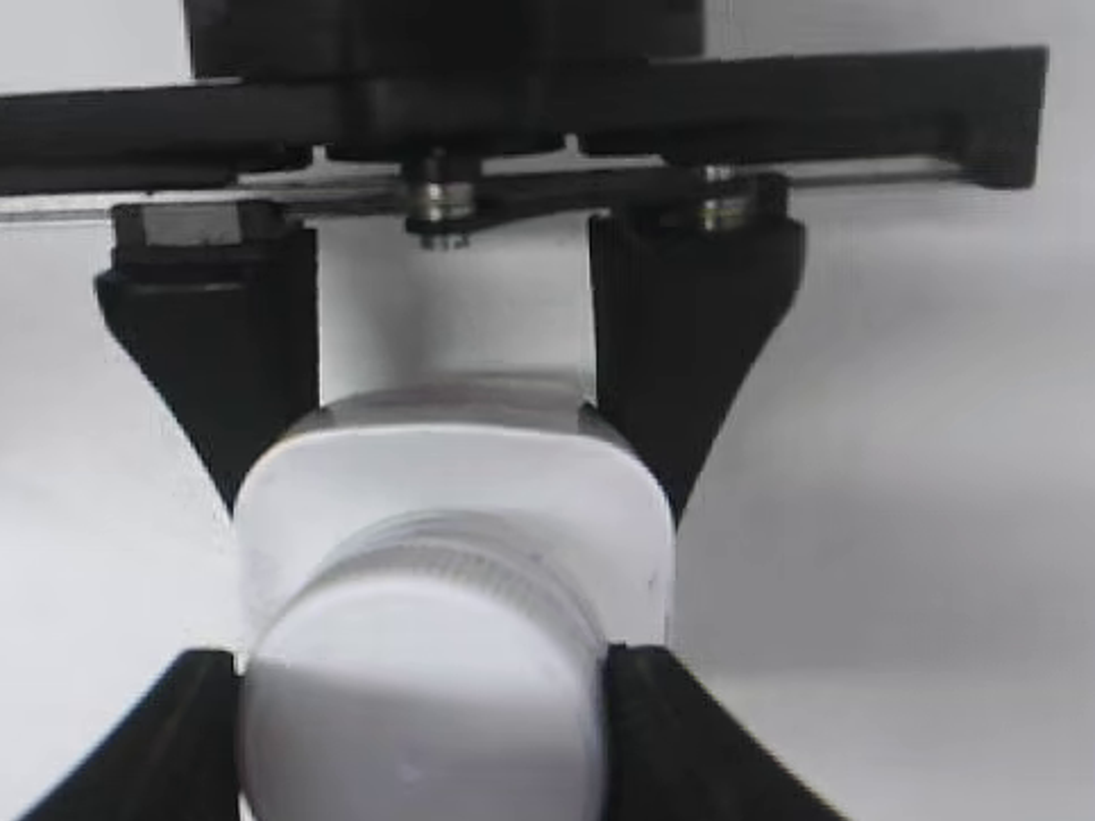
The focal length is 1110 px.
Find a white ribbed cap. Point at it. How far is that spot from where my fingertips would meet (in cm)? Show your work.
Where the fingertips would meet: pixel (425, 736), depth ~ 12.1 cm
White ribbed cap: pixel (418, 779), depth ~ 11.2 cm
Forward = object depth - fingertip depth = 11.2 - 12.1 = -0.9 cm
Right of the fingertips ~ -0.1 cm
Down from the fingertips ~ 0.2 cm
Distance = sqrt(forward**2 + right**2 + down**2) = sqrt((-0.9)**2 + (-0.1)**2 + 0.2**2) = 0.9 cm
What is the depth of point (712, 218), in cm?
15.0
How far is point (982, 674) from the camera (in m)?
0.227
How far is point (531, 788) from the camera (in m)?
0.111
